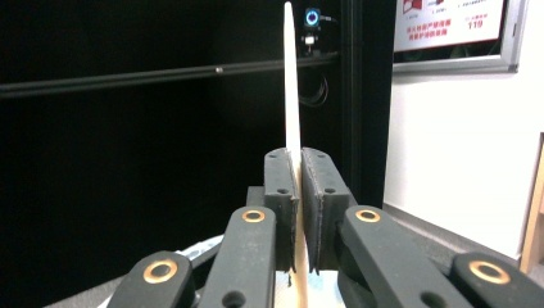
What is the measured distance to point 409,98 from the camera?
60.34 inches

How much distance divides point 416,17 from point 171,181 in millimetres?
1421

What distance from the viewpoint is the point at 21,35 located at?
0.88 m

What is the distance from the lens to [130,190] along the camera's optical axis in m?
1.14

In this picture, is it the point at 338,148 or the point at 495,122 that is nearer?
the point at 495,122

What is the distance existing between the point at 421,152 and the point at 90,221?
1.64m

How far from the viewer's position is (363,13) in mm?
1349

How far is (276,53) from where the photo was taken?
1341 mm

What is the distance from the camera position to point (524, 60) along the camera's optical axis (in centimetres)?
109.3

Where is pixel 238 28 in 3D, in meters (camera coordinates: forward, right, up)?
(1.222, -0.146, 0.549)

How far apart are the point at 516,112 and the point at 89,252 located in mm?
1838

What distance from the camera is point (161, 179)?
1.19 meters

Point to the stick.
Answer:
[291, 95]

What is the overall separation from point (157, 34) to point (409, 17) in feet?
3.98

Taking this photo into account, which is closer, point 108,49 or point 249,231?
point 249,231

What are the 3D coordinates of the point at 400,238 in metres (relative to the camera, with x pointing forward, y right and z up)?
(0.061, 0.029, -0.019)

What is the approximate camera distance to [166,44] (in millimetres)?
1087

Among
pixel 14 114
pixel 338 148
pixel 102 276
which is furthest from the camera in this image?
pixel 338 148
